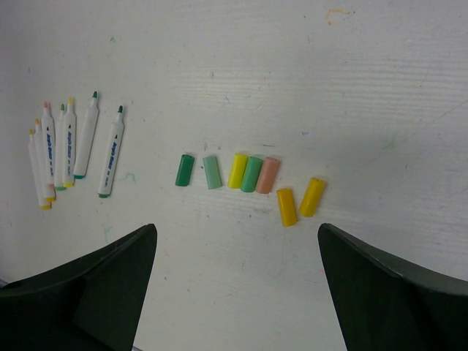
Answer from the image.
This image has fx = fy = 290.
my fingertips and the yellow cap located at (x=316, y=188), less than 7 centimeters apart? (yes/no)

no

